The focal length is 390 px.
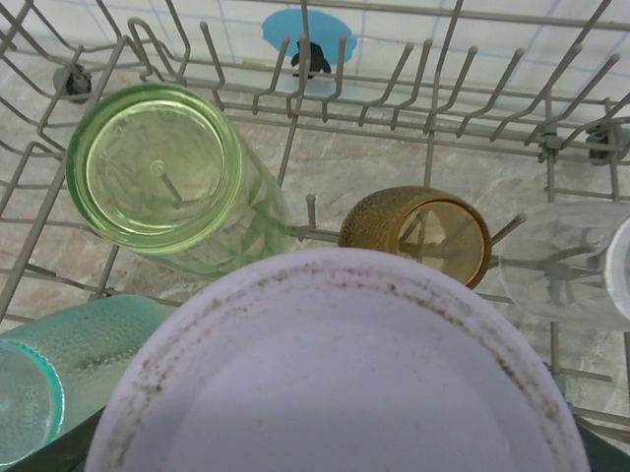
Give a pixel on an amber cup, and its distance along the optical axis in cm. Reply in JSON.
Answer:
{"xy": [423, 231], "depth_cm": 17.9}

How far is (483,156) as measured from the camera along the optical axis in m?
0.33

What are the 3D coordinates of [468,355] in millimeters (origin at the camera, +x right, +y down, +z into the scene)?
(25, 20, 63)

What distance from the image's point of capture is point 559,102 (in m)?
0.34

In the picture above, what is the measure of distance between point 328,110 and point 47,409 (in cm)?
29.9

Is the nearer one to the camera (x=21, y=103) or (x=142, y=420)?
(x=142, y=420)

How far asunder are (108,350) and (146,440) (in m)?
0.14

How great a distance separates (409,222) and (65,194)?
12.40 inches

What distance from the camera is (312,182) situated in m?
0.33

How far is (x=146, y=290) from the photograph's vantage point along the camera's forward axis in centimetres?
30.4

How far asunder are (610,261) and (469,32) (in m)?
0.23

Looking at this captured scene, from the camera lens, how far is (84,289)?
31.0cm

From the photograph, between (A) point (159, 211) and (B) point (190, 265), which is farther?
(B) point (190, 265)

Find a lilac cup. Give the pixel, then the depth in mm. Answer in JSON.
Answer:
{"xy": [335, 374], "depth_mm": 63}

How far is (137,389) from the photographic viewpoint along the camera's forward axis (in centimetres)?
6.1

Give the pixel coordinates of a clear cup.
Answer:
(571,261)

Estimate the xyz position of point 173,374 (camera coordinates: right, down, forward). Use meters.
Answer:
(-0.024, 0.023, 0.063)

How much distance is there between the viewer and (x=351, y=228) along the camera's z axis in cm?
22.3

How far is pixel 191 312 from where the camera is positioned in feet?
0.21

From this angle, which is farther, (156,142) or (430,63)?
(430,63)

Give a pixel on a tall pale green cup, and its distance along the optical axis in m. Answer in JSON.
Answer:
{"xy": [162, 172], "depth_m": 0.133}
